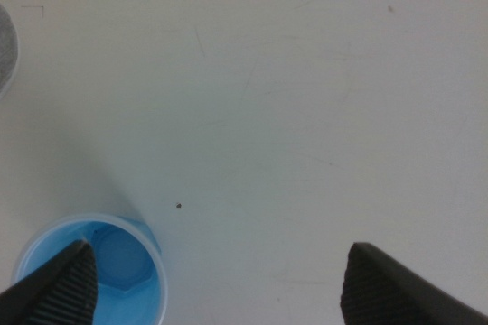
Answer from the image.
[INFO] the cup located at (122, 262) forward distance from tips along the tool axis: 12.5 cm.
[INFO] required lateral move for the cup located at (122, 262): Left.
